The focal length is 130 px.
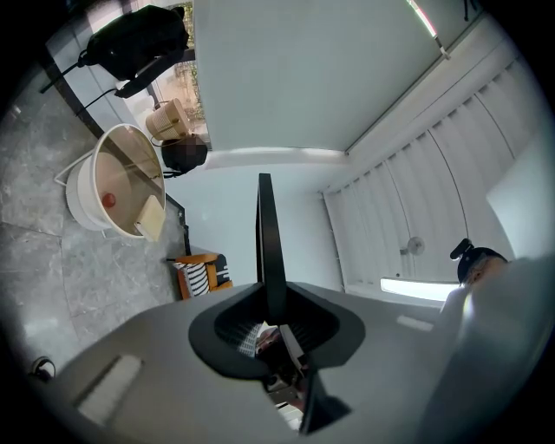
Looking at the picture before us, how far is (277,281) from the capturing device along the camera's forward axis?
0.301ft

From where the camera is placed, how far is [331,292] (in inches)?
2.94

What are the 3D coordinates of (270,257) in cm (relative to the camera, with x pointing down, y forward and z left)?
(2.8, 10.0, 0.5)

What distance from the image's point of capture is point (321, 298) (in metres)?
0.069

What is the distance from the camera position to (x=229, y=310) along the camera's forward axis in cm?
6.4

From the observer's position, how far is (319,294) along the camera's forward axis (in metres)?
0.074

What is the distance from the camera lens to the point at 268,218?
11.7 centimetres

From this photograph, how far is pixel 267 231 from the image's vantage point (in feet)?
0.363

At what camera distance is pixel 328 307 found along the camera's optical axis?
59 millimetres

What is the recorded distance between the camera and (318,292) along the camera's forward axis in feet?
0.252

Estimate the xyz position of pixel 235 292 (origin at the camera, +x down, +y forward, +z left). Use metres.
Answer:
(0.049, 0.080, 0.028)

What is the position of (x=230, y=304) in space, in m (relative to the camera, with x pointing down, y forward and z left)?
(0.049, 0.066, 0.027)
